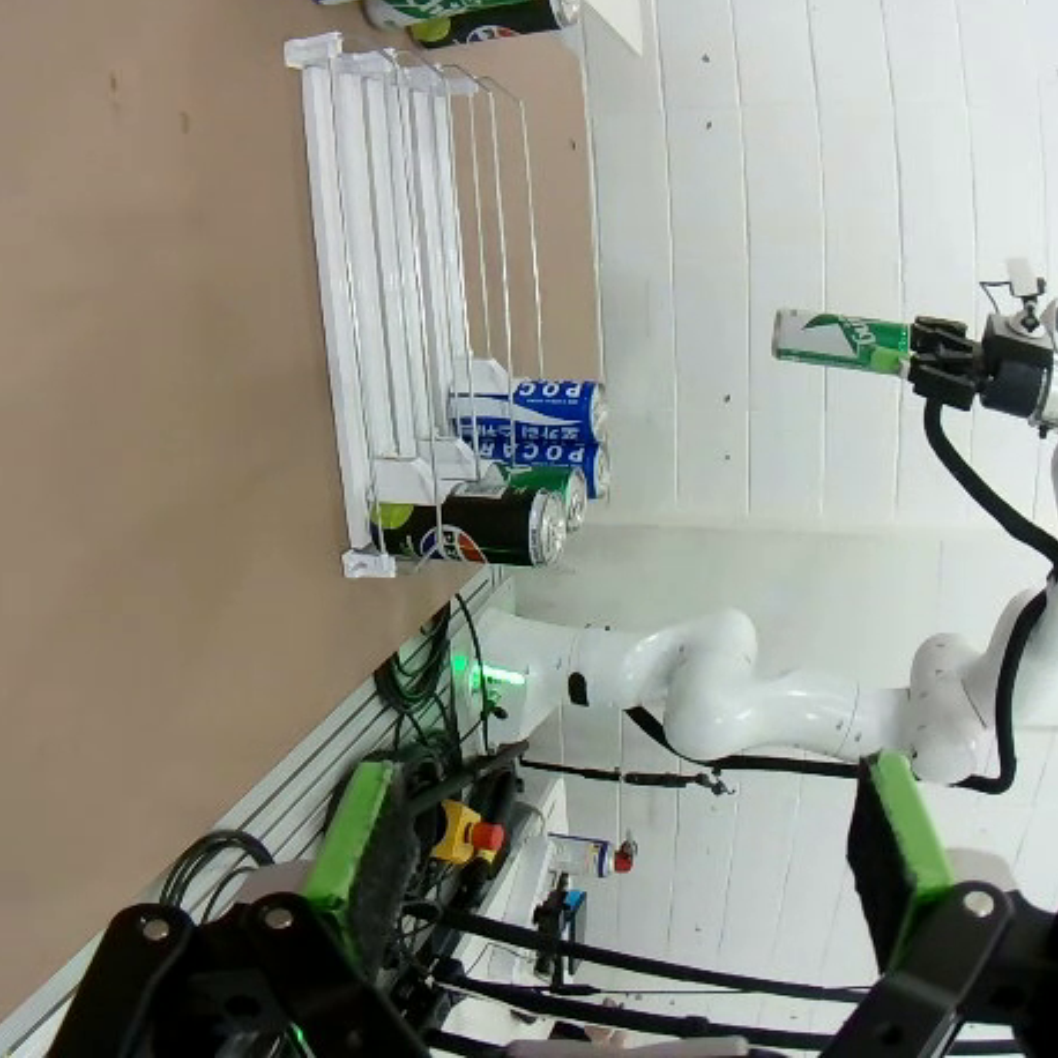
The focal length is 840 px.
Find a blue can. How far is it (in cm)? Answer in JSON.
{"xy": [553, 410], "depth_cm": 70.1}
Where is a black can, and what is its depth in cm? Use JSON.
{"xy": [497, 525], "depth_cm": 56.4}
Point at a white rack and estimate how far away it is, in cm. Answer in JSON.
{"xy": [389, 116], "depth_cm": 59.6}
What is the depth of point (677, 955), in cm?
253.7
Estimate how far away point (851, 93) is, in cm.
170.7
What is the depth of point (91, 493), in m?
0.38
